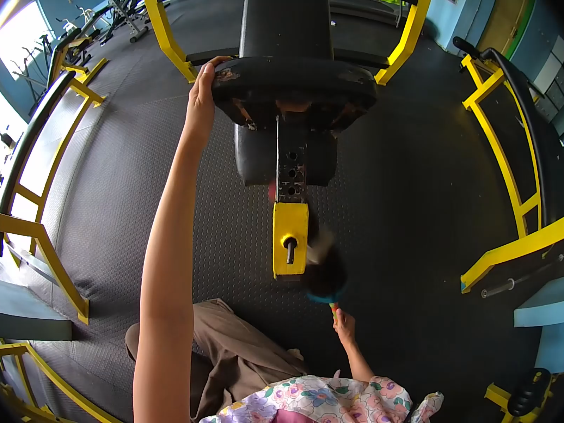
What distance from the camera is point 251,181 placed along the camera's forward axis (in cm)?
52.0

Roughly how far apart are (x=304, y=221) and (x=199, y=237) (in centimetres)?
56.3

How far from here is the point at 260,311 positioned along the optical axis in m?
0.718

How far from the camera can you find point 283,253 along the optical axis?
0.382m

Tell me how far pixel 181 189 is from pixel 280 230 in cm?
19.2

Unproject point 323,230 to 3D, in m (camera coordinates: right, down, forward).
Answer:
(0.096, 0.045, 0.500)

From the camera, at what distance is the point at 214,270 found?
756 mm

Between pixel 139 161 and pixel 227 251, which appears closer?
pixel 227 251

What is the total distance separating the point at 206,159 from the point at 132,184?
425mm

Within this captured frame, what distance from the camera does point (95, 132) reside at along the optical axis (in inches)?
43.31

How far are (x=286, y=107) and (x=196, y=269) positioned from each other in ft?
2.195

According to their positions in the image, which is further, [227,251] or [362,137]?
[362,137]

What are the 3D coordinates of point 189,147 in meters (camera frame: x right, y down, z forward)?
(-0.112, -0.076, 0.238)

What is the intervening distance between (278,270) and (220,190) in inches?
22.59

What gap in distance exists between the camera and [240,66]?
214 mm

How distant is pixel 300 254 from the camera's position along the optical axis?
1.256 ft

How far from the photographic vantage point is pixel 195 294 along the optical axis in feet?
2.393

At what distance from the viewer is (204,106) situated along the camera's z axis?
23.5 cm

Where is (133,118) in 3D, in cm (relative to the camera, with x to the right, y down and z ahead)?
(-99.6, -61.8, 110.8)

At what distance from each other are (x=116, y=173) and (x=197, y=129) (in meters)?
1.073
